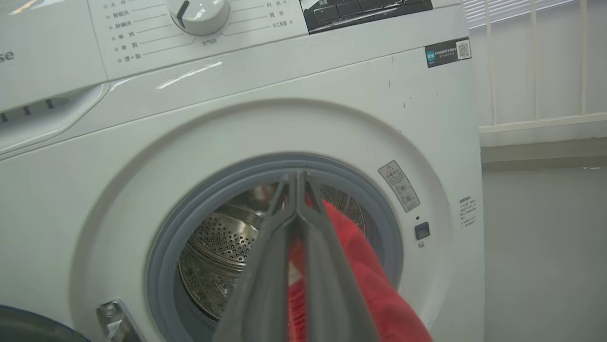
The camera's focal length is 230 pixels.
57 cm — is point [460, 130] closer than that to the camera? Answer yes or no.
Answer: Yes.
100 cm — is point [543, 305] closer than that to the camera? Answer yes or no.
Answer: Yes.
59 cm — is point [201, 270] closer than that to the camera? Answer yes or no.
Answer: Yes.
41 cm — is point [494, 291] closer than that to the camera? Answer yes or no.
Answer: No.
